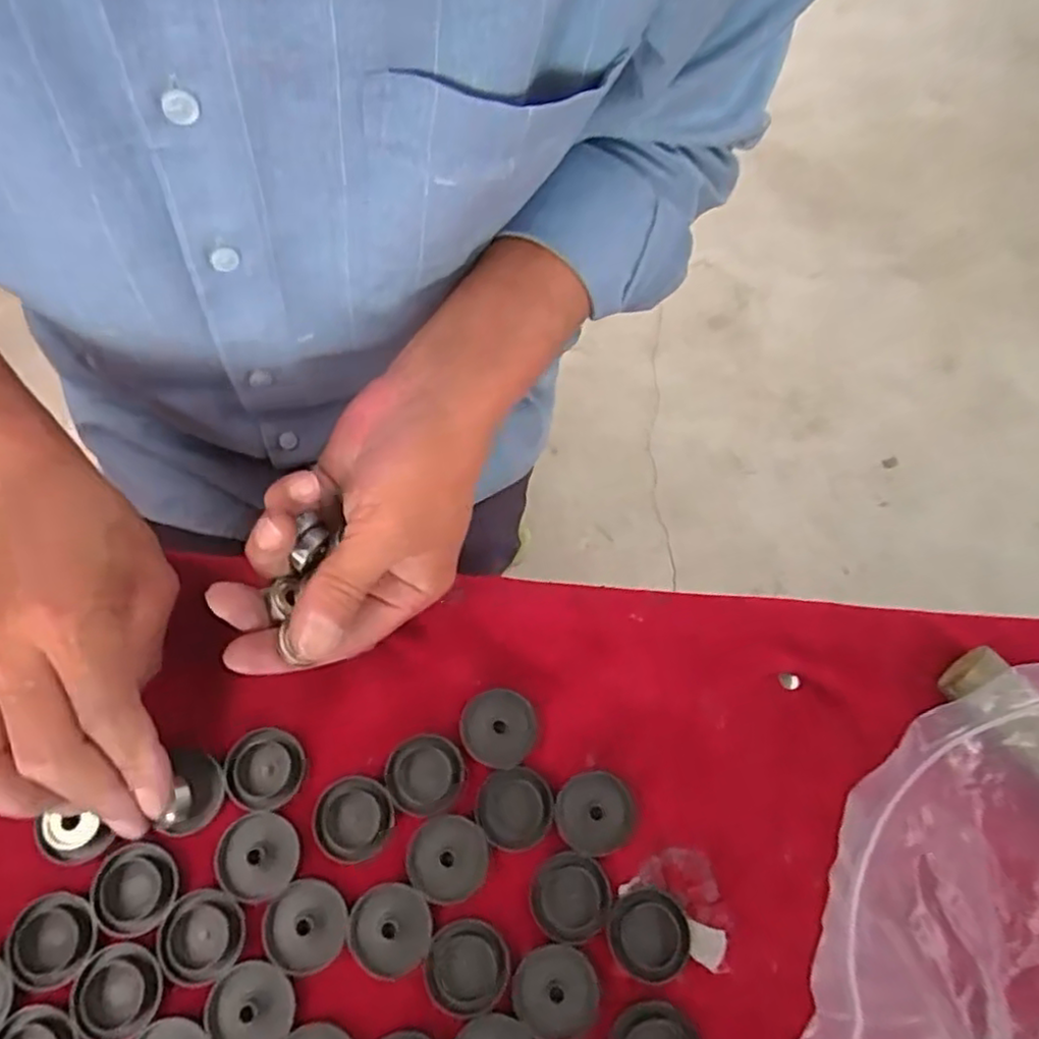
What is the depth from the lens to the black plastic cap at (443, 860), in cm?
28.7
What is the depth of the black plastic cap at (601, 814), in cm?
29.9
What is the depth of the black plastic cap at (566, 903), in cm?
28.5
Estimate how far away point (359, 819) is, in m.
0.29
